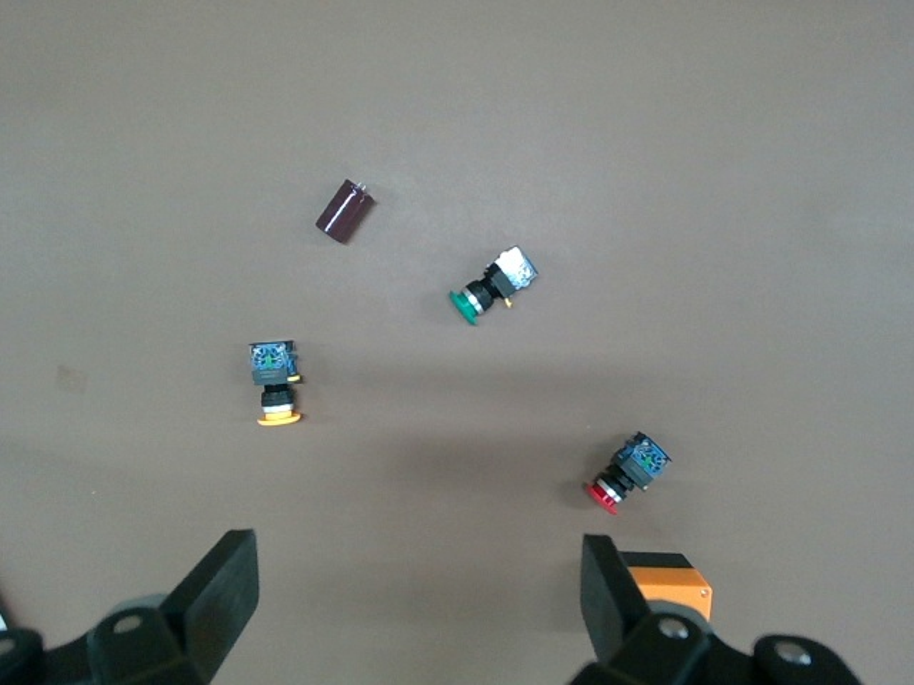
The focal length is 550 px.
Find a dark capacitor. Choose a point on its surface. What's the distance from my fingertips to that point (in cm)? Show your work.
Where the fingertips would meet: at (424, 545), depth: about 16.4 cm
Dark capacitor: at (350, 203), depth: about 49.6 cm
Forward = object depth - fingertip depth = 49.6 - 16.4 = 33.2 cm
Right of the fingertips: about -8.8 cm
Down from the fingertips: about -18.7 cm
Total distance = sqrt(forward^2 + right^2 + down^2) = sqrt(33.2^2 + (-8.8)^2 + (-18.7)^2) = 39.1 cm
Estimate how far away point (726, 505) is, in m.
0.55
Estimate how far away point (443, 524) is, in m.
0.56
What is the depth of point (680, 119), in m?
0.51
